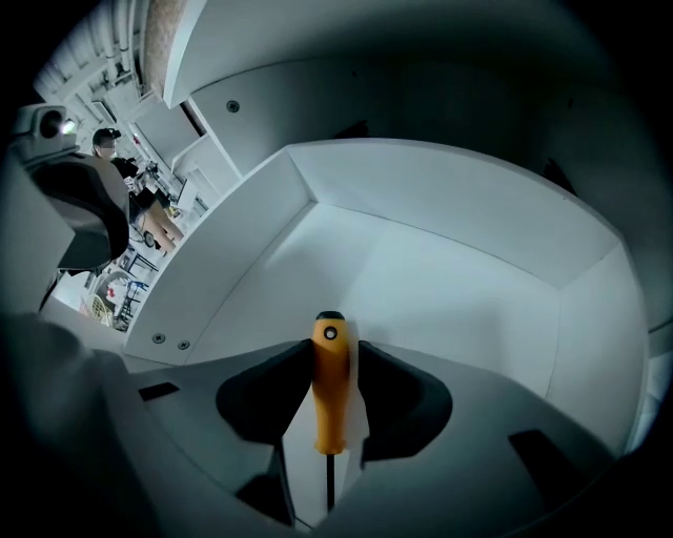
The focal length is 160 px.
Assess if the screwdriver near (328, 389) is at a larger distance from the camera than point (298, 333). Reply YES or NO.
NO.
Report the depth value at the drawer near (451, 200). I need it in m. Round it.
0.11 metres.
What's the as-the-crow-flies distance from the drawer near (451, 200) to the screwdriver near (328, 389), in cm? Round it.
18 centimetres.
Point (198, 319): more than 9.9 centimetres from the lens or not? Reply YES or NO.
YES.
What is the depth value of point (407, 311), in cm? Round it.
10 centimetres.
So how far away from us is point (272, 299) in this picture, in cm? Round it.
14 centimetres.
